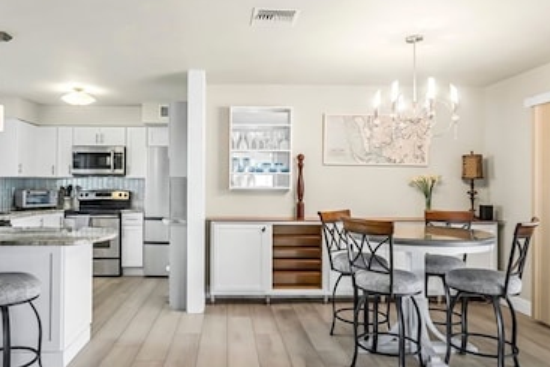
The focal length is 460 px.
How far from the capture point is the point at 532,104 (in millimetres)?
4626

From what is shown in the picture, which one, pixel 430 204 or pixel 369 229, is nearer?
pixel 369 229

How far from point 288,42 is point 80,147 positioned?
399cm

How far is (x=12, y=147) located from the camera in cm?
584

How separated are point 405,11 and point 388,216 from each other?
292cm

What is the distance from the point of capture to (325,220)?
408 centimetres

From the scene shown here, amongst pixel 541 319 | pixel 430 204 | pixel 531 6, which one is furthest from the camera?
pixel 430 204

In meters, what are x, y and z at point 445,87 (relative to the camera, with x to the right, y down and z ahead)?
(1.95, -1.11, 5.52)

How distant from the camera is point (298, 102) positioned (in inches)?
218

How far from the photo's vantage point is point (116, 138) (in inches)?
255

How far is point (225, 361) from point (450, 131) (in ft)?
12.8

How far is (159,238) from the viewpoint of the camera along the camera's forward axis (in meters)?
6.19

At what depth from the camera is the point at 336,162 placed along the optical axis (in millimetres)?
5562

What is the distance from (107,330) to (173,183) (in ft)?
5.23

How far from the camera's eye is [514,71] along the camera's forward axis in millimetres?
4894

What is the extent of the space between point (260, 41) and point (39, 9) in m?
1.63

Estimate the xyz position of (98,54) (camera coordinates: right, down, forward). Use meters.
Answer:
(-1.58, -1.15, 3.98)

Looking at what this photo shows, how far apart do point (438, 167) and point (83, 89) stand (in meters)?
4.30

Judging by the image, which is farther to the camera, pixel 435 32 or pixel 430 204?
pixel 430 204

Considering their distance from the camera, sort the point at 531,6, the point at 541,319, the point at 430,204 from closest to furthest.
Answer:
the point at 531,6
the point at 541,319
the point at 430,204

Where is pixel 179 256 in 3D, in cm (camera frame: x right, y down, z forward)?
(-102, 77, 477)

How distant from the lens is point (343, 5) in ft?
9.82

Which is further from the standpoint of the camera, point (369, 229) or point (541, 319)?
point (541, 319)
